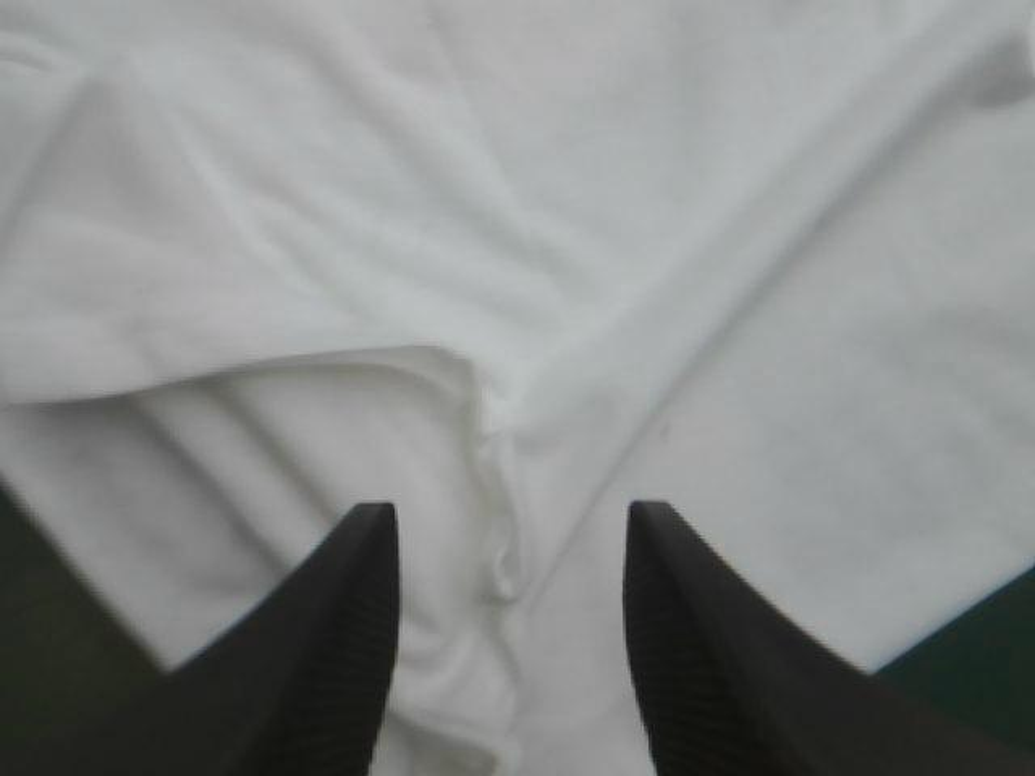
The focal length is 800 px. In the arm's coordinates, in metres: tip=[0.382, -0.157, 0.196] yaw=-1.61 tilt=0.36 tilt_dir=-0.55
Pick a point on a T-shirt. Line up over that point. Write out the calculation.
T-shirt: pixel (502, 437)
Going straight down, the gripper lands at: (445, 439)
Offset right in the image ~ 0.016 m
Offset up in the image ~ 0.001 m
Image right, in the arm's axes = (cos(yaw), sin(yaw)) = (cos(-1.61), sin(-1.61)) = (-0.039, -0.999)
Image up, in the arm's axes = (-sin(yaw), cos(yaw)) = (0.999, -0.039)
Move = offset right * image right + offset up * image up = 0.016 * (-0.039, -0.999) + 0.001 * (0.999, -0.039) = (0.000, -0.016) m
Target = tip + move = (0.382, -0.157) + (0.000, -0.016) = (0.382, -0.173) m
Length of the move = sqrt(0.000**2 + (-0.016)**2) = 0.016 m
Already lined up (within 0.02 m)? 0.016 < 0.02, so yes
